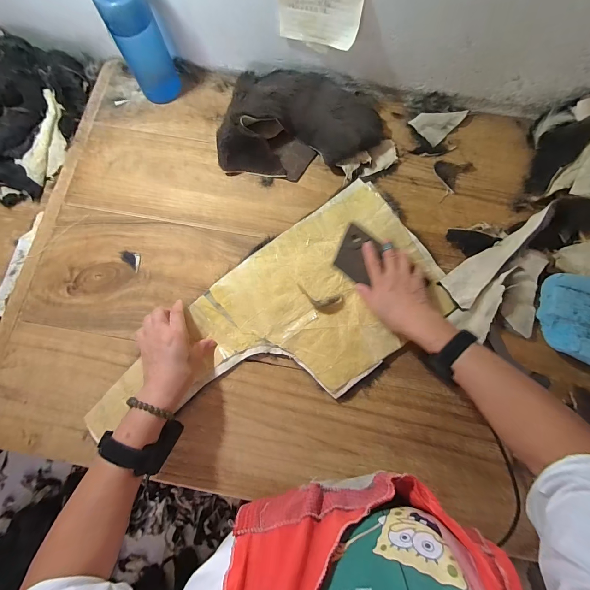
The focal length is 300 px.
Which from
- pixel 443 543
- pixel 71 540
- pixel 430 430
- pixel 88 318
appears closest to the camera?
pixel 443 543

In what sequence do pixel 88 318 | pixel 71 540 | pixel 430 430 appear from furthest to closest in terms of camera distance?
pixel 88 318 → pixel 430 430 → pixel 71 540

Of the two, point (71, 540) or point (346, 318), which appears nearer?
point (71, 540)

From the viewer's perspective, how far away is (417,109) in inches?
23.60

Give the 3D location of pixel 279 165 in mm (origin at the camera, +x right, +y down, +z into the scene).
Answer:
(-30, -250, 573)

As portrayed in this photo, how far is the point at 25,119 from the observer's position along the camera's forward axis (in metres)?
0.613

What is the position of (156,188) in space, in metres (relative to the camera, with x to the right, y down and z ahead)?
(-0.271, -0.207, 0.581)

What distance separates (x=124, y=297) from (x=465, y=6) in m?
0.711

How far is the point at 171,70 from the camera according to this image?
0.586 m

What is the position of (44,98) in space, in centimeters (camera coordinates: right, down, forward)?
(-51.8, -40.7, 61.8)

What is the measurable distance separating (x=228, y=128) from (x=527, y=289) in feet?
1.938

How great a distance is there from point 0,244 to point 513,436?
3.018 ft

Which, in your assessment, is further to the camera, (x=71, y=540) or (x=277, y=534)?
(x=71, y=540)

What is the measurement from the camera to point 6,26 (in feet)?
2.070

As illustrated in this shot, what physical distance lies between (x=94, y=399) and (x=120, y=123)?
0.538 m

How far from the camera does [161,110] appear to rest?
0.617 metres

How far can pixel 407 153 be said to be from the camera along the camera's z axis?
1.899 feet

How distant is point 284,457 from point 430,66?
725 mm

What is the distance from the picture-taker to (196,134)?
0.604 metres

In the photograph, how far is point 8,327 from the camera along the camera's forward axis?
513 millimetres

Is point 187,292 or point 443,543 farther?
point 187,292

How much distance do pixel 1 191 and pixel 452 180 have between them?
906 mm

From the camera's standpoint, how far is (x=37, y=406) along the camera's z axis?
480 mm
